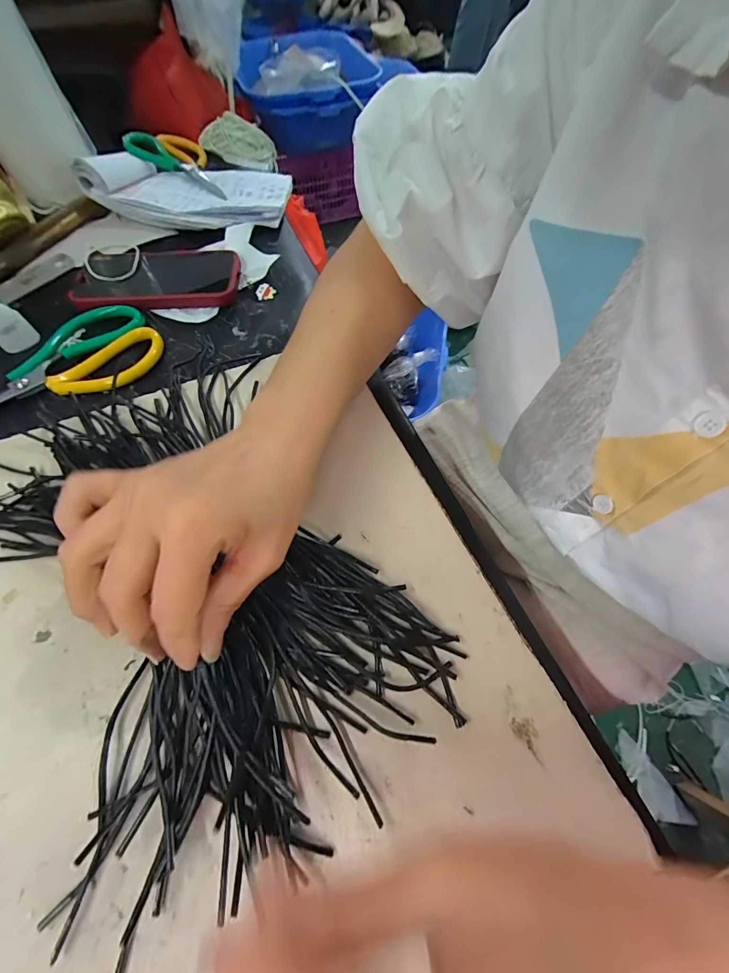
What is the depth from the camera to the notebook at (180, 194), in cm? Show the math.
Opposite edges: (76, 180), (285, 210)
Actual span parallel to the image plane ≈ 25.8 cm
Span in the image = √((285 − 76)² + (210 − 180)²) = 211 px
Focal length ≈ 380 px
Depth = focal length × actual span ÷ span in the image = 380 × 25.8 ÷ 211 = 46.5 cm
